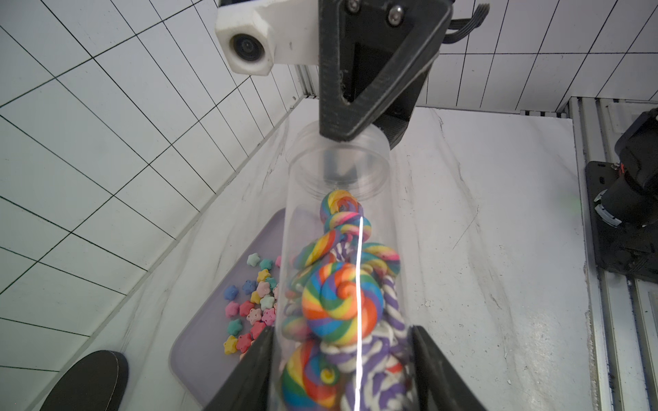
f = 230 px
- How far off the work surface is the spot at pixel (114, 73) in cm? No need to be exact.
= 25
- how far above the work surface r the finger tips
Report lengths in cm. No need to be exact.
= 25
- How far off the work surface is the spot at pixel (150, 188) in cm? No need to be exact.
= 9
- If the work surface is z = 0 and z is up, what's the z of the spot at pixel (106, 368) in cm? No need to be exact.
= 2
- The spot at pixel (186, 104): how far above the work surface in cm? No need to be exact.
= 16
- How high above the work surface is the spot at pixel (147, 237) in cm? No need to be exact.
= 3
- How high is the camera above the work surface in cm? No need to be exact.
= 36
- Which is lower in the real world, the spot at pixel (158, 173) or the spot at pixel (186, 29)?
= spot at pixel (158, 173)
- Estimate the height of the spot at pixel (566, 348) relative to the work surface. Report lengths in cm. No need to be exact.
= 0
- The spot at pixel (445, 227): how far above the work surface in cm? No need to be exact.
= 0
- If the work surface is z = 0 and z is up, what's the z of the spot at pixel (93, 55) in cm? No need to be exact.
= 28
